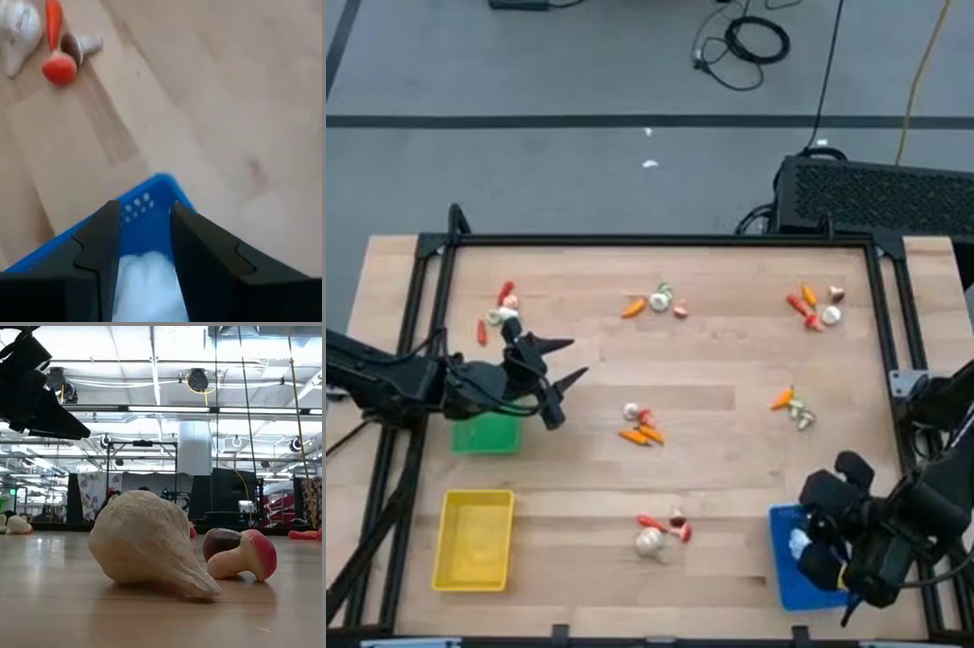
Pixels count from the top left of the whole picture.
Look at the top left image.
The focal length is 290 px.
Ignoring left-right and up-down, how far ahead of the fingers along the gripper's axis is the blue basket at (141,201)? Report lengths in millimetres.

Approx. 73 millimetres.

